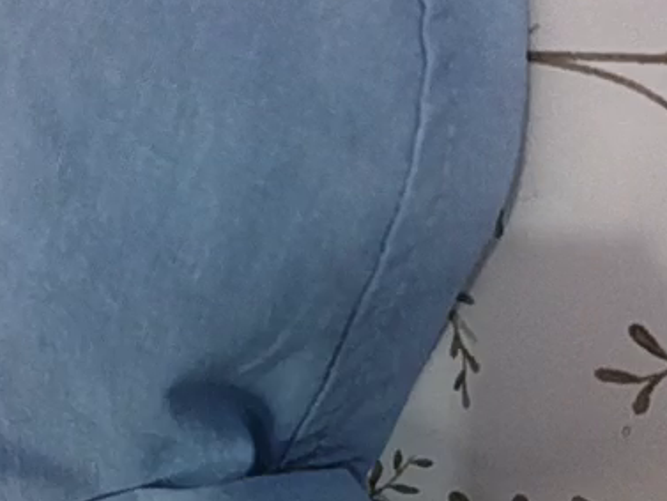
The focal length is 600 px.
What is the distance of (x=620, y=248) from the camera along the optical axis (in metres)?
0.084

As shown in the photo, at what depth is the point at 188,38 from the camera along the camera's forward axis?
9.3cm

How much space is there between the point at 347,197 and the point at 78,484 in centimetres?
6.9

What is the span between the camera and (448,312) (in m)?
0.089

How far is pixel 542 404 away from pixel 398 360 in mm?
23

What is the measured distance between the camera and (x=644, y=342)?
0.083 metres

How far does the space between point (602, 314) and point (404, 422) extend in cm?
3.5

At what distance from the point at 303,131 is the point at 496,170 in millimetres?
29

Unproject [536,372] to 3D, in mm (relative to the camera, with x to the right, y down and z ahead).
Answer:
(31, 18, 86)

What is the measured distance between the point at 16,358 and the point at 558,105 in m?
0.102

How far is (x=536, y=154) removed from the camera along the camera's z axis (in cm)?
8.7

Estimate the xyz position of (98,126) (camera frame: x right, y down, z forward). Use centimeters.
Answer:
(-4.0, -2.1, 9.6)

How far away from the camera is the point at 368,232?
8.7 centimetres

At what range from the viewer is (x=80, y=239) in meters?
0.097

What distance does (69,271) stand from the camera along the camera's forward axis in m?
0.097

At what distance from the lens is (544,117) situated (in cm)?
8.7

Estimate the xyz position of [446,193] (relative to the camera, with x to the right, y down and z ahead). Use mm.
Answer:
(16, -8, 86)
